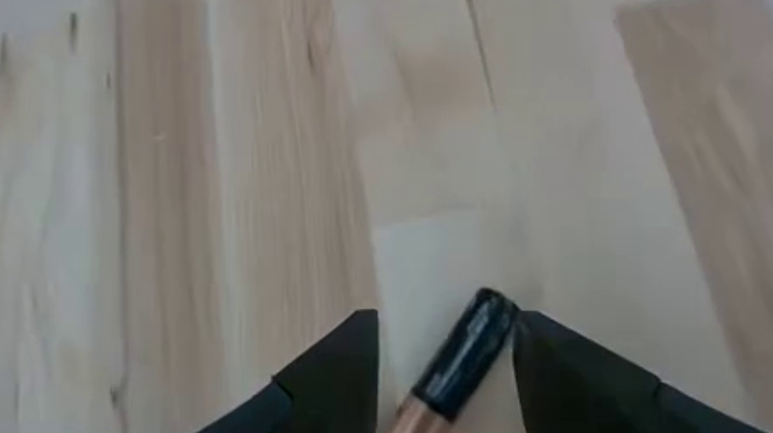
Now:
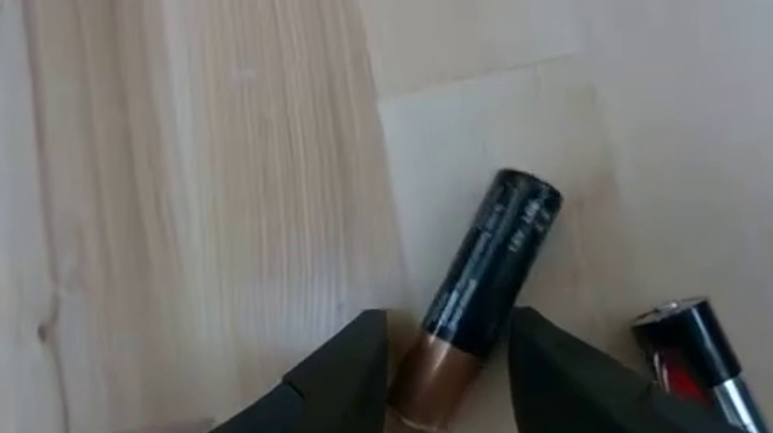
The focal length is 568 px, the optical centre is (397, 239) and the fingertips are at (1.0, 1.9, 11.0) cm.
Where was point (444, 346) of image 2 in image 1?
[425, 407]
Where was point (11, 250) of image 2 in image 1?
[95, 333]
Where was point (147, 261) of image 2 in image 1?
[197, 344]
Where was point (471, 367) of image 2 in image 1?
[443, 427]
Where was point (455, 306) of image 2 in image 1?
[437, 383]
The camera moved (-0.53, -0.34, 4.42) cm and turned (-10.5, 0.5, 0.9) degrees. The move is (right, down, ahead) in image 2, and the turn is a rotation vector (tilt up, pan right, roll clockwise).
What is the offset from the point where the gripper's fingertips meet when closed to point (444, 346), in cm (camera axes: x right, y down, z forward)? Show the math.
In image 1: (425, 407)
Lens distortion: small
With the camera's turn undone = (425, 407) rotated by (10.5, -0.5, -0.9) degrees = (421, 298)
Disparity in y = 298 - 346 = -48 px
Pixels from centre = 298 - 239 = 59 px
Depth = (focal length · move down - pixels from centre · move ahead) / disparity = (568 · (-0.34) - 59 · 4.42) / (-48) = (-193.12 - 260.78) / (-48) = -453.9 / (-48) = 9.5 cm
Right of the camera = (x - centre x) · depth / focal length = (444 - 397) · 9.5 / 568 = 0.8 cm
Down from the camera = (y - centre y) · depth / focal length = (346 - 239) · 9.5 / 568 = 1.8 cm
Offset = (right, down, depth) - fingertips = (0.8, 1.8, 9.5) - (1.0, 1.9, 11.0) = (-0.2, -0.1, -1.5) cm
Between the fingers? yes
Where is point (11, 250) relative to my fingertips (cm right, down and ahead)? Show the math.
In image 1: (95, 333)
Lens distortion: small
With the camera's turn undone = (95, 333) rotated by (10.5, -0.5, -0.9) degrees = (94, 233)
Disparity in x = 94 - 11 = 83 px
Pixels from centre = 94 - 397 = -303 px
Depth = (focal length · move right - pixels from centre · move ahead) / disparity = (568 · (-0.53) - (-303) · 4.42) / 83 = (-301.04 - (-1339.26)) / 83 = 1038.22 / 83 = 12.5 cm
Right of the camera = (x - centre x) · depth / focal length = (11 - 397) · 12.5 / 568 = -8.5 cm
Down from the camera = (y - centre y) · depth / focal length = (250 - 239) · 12.5 / 568 = 0.2 cm
Offset = (right, down, depth) - fingertips = (-8.5, 0.2, 12.5) - (1.0, 1.9, 11.0) = (-9.5, -1.7, 1.5) cm
Between the fingers? no
